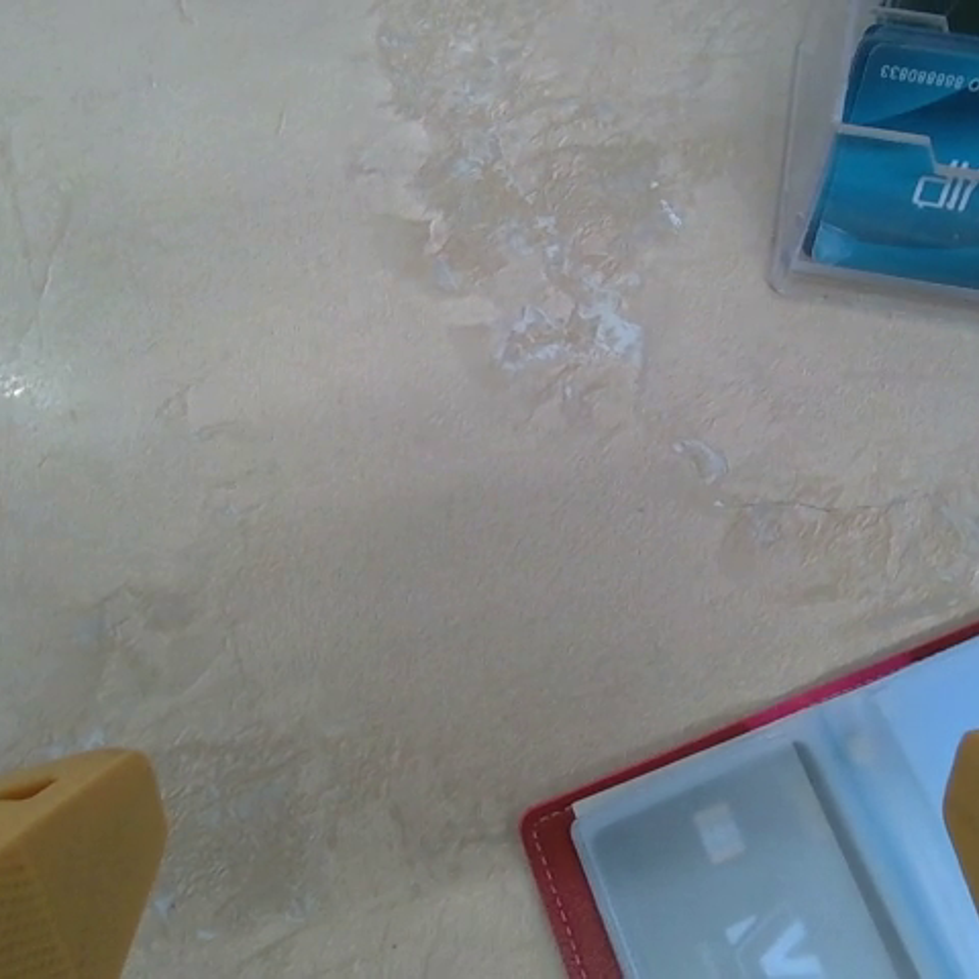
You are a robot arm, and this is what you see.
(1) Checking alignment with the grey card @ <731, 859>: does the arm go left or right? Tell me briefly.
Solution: From what I can see, right.
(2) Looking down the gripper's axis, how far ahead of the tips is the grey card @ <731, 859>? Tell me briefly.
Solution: 0.049 meters from the fingertips.
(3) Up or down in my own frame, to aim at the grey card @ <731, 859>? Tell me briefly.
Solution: It's down.
